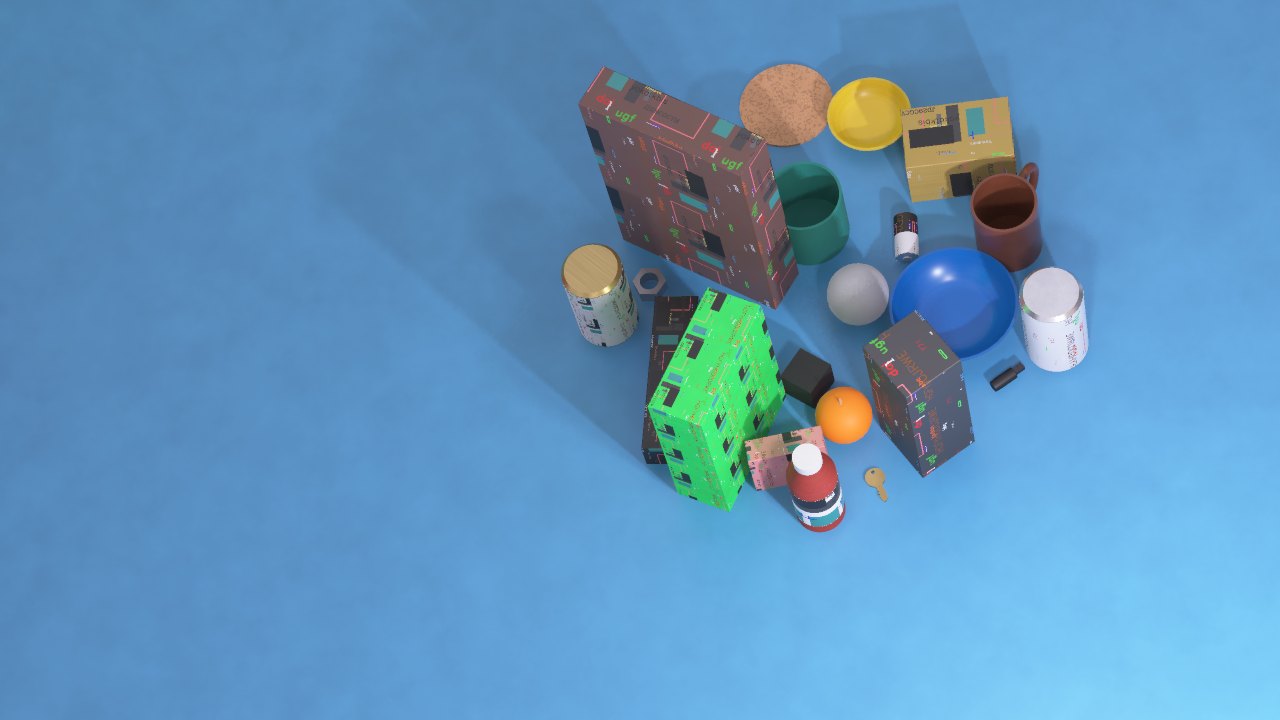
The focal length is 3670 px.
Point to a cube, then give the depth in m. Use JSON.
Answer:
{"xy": [807, 378], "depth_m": 3.882}

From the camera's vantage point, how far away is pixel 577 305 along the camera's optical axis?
390.3 centimetres

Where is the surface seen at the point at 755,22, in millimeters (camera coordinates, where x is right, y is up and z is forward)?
(130, 380, 4138)

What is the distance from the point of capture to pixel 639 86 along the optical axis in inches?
148.62

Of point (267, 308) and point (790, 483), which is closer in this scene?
point (790, 483)

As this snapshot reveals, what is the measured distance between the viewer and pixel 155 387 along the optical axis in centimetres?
404.6

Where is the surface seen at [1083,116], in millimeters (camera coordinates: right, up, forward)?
(485, 266, 4017)

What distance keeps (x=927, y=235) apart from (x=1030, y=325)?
8.74 inches

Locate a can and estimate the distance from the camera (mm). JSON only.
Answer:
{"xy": [600, 294], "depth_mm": 3874}

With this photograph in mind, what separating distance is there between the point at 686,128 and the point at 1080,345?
1.579ft

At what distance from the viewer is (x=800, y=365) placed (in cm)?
389.0

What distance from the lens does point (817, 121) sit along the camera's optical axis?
4062mm

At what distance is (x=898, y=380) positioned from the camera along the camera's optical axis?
3693 millimetres

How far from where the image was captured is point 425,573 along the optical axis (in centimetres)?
389.2

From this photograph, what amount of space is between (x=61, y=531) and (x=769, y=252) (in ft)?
2.715

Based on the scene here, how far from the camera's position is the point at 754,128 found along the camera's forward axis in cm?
407.1

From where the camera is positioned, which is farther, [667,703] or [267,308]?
[267,308]

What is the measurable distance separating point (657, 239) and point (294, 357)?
16.62 inches
